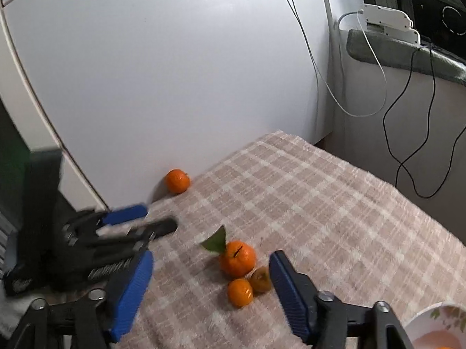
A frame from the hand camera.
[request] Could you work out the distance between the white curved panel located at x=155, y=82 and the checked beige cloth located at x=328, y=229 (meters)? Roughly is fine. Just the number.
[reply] 0.29
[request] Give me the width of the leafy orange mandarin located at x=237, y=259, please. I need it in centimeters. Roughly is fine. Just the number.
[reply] 3
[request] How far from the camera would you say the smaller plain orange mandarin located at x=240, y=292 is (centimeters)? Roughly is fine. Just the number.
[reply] 19
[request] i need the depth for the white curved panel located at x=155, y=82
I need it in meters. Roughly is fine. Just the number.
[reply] 0.26
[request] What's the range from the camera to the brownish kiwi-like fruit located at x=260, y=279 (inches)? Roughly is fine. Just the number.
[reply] 7
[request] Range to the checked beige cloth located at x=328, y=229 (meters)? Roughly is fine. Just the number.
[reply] 0.22
